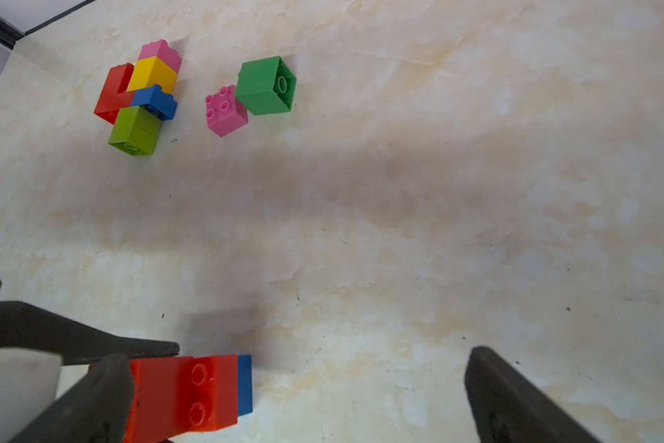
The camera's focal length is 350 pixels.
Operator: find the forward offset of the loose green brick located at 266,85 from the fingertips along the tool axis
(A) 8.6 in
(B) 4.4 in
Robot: (A) 8.6 in
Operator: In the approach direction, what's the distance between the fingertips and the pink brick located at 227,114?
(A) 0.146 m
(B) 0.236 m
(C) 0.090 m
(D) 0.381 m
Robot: (B) 0.236 m
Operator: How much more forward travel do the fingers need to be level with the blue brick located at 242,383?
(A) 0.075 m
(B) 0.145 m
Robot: (A) 0.075 m
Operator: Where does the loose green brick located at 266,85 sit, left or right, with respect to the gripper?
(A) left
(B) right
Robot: (A) left
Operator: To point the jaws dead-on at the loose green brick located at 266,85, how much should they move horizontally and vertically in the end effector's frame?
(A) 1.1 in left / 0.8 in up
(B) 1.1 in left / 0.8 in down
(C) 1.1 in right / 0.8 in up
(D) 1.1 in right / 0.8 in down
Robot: (A) 1.1 in left / 0.8 in up
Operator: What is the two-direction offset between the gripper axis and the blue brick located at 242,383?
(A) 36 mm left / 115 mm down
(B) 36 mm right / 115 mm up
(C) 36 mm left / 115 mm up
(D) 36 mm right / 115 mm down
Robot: (A) 36 mm left / 115 mm down
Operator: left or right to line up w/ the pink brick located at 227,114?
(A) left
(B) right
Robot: (A) left
